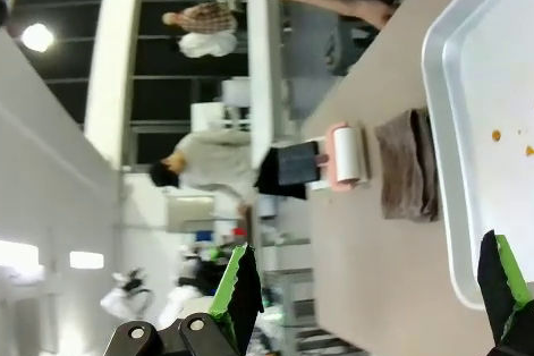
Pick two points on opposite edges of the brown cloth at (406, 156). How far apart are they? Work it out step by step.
Real size ~ 16.1 cm
Opposite edges: (402, 113), (412, 220)
Size in pixels = sqrt((412 - 402)**2 + (220 - 113)**2) = 107 px
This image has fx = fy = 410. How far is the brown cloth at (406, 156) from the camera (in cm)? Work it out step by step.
Distance = focal length * real size / size in pixels = 410 * 16.1 / 107 = 61.7 cm
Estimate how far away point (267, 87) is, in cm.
200.7
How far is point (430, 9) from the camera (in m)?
0.550
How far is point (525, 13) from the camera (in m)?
0.361
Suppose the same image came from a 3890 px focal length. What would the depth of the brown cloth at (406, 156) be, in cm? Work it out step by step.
Distance = focal length * real size / size in pixels = 3890 * 16.1 / 107 = 585.3 cm
